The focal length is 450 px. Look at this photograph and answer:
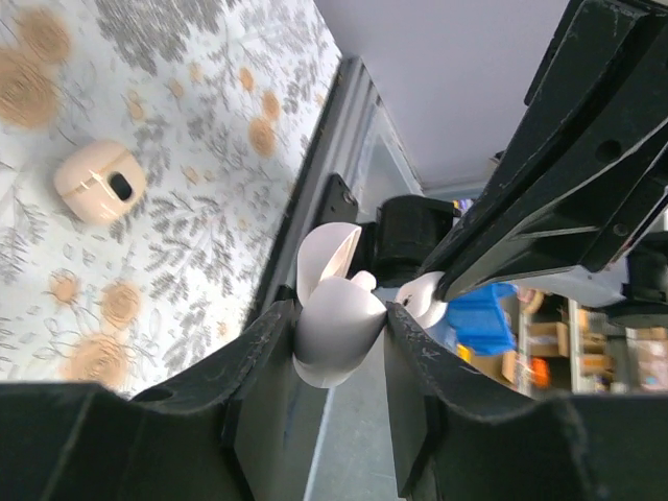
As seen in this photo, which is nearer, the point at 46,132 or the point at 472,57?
the point at 46,132

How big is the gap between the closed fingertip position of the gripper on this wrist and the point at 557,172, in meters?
0.096

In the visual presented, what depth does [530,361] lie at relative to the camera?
3673mm

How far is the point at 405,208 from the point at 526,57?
0.339 metres

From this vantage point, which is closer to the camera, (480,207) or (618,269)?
(480,207)

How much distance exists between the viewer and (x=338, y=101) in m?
0.613

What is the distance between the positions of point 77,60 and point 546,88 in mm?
283

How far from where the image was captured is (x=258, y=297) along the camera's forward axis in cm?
42.4

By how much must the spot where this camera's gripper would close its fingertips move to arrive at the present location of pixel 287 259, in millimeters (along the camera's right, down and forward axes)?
(-49, -11, 318)

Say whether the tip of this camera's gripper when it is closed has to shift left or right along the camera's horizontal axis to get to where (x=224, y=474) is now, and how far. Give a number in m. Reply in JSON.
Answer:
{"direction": "left", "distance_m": 0.017}

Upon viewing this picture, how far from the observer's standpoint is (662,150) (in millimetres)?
163

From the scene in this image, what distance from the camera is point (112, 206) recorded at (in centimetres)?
28.1

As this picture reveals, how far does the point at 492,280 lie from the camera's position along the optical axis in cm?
18.8

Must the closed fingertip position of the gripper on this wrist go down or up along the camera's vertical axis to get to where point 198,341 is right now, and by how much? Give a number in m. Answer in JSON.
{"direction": "down", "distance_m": 0.052}

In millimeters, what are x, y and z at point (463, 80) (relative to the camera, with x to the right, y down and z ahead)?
(192, -250, 657)

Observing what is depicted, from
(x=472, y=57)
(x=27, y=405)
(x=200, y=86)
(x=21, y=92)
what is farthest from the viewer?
(x=472, y=57)

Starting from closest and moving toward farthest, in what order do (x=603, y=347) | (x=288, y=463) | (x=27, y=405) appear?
1. (x=27, y=405)
2. (x=288, y=463)
3. (x=603, y=347)

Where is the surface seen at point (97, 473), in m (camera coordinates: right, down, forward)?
(-0.020, 0.019, 0.039)

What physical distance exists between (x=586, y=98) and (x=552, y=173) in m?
0.030

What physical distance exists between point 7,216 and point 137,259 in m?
0.083

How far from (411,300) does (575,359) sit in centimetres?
388.9

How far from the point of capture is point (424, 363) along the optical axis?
0.297 ft

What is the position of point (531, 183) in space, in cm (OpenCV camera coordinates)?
(7.6, -2.6, 17.1)

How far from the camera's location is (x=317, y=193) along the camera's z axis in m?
0.525

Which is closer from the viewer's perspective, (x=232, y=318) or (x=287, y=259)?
(x=232, y=318)

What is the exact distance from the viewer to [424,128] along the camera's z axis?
749mm

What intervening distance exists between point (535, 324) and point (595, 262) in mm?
3994
